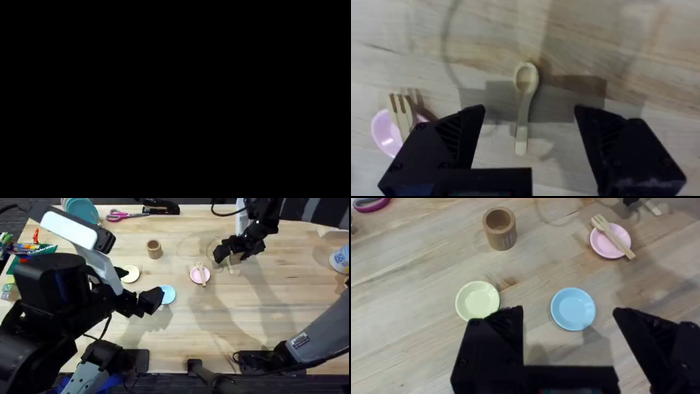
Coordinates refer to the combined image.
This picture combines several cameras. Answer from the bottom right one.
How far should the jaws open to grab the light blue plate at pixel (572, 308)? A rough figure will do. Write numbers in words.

Eight centimetres

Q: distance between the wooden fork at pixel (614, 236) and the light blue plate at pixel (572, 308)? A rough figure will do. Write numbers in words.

Seventeen centimetres

